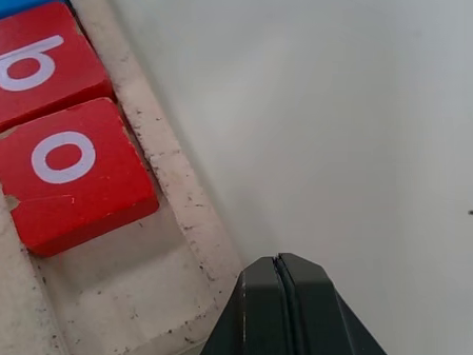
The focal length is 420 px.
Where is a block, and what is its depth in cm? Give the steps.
Location: (73, 175)
Endpoints: (7, 202), (134, 149)
Apparent size = √((134 - 7)² + (202 - 149)²) = 138 px
Real size ≈ 3.3 cm
Depth = focal length × real size / apparent size = 420 × 3.3 / 138 = 10.0 cm
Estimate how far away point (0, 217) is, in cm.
10.2
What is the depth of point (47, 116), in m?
0.108
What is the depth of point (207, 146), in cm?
12.7
